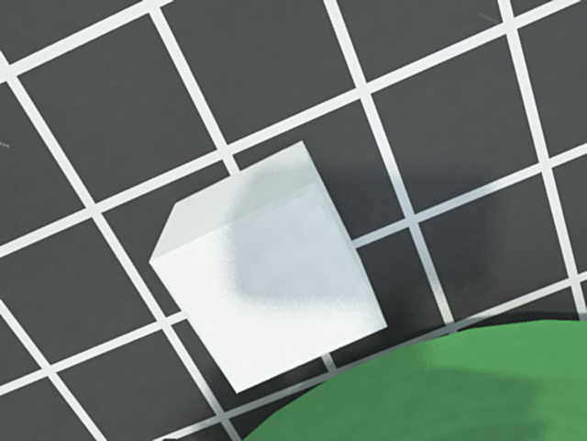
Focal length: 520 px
farther one between the cube at pixel x=266, y=269 and point x=471, y=48: Point x=471, y=48.
less depth (point x=385, y=426 vs point x=458, y=28): Point x=458, y=28.
point x=407, y=52 depth from viewpoint: 6.0 in.
which nearer point x=348, y=121 vs point x=324, y=299: Point x=324, y=299.
point x=524, y=169 camera depth: 6.6 in.
